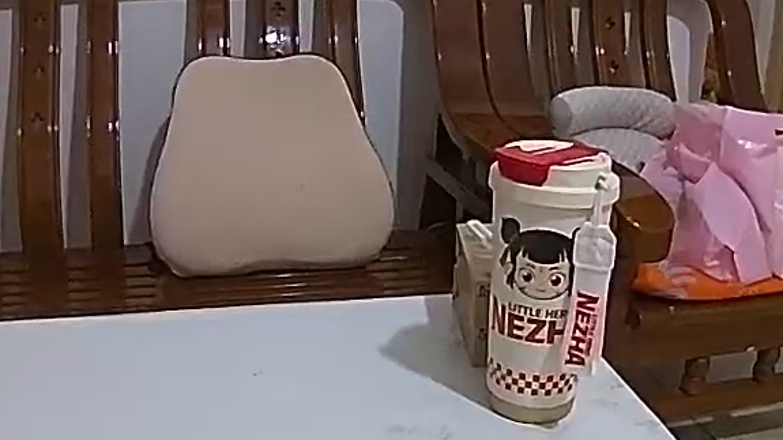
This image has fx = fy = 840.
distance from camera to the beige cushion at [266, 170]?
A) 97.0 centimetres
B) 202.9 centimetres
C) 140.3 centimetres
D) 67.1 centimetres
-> C
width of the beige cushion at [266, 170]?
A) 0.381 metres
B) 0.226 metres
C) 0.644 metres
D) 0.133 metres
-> A
